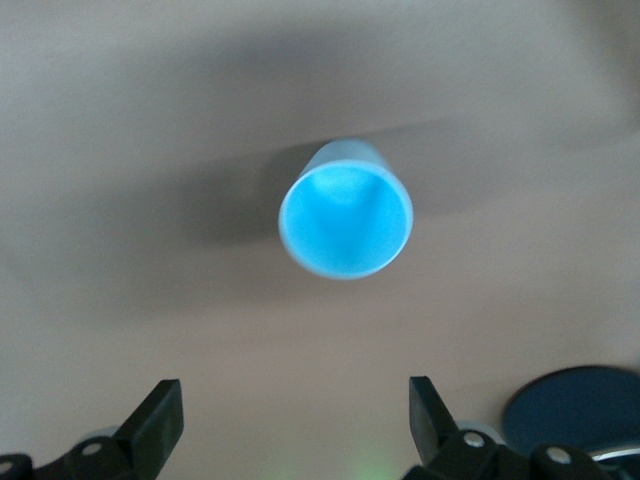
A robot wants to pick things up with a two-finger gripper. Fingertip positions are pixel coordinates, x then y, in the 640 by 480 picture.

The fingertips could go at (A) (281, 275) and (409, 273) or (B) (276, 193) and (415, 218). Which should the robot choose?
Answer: B

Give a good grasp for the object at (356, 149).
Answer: [[276, 206], [417, 208]]

